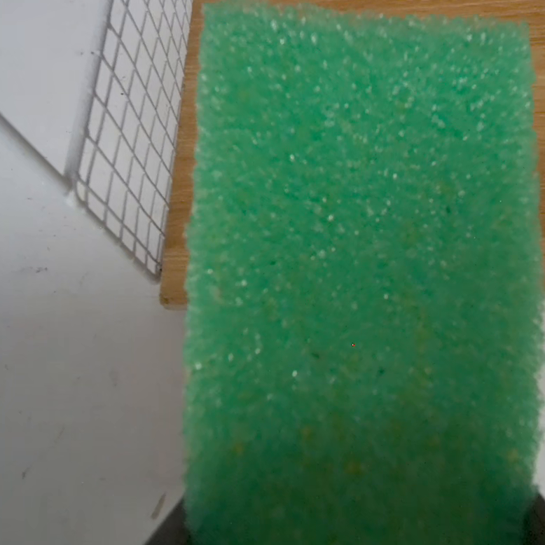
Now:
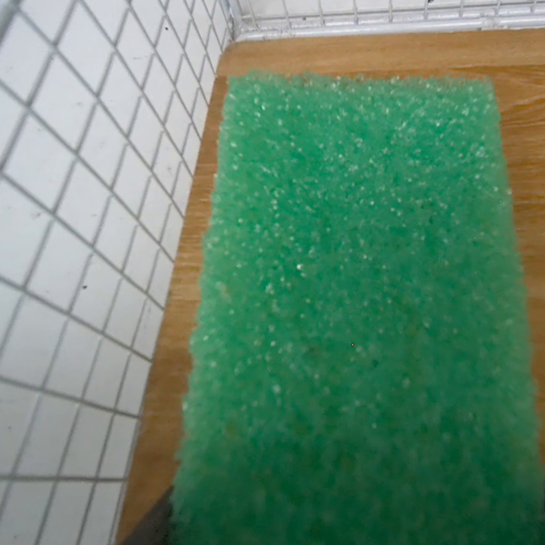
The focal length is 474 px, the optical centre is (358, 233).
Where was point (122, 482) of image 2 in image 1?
[168, 174]
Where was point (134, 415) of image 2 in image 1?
[171, 144]
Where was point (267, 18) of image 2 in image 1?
out of view
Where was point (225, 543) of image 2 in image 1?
moved
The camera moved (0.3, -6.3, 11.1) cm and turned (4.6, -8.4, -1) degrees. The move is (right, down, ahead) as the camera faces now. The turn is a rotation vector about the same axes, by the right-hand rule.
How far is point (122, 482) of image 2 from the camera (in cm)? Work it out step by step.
Same point in image 1: (168, 174)
Lens distortion: small, but non-square pixels can throw off triangulation
Depth by eye ~ 11.1 cm
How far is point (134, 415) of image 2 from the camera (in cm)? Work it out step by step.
Same point in image 1: (171, 144)
Lens distortion: small, but non-square pixels can throw off triangulation
Depth by eye ~ 11.7 cm
